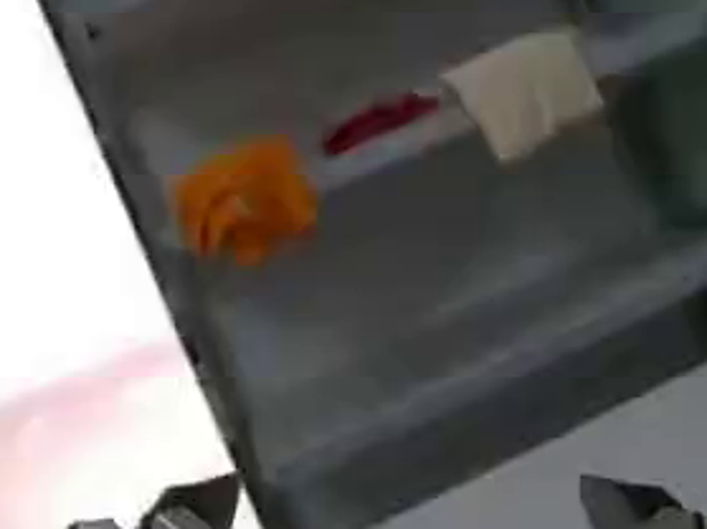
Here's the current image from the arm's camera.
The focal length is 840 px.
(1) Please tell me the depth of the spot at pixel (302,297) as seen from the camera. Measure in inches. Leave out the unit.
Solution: 60.6
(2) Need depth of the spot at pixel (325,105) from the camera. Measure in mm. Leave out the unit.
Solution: 1580
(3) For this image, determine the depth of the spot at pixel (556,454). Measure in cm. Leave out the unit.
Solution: 63.9
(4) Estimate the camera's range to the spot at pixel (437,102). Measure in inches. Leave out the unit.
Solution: 52.2
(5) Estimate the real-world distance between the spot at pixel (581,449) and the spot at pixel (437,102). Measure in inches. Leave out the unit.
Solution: 31.7
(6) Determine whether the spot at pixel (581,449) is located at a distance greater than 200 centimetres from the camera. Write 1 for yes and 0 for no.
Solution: 0
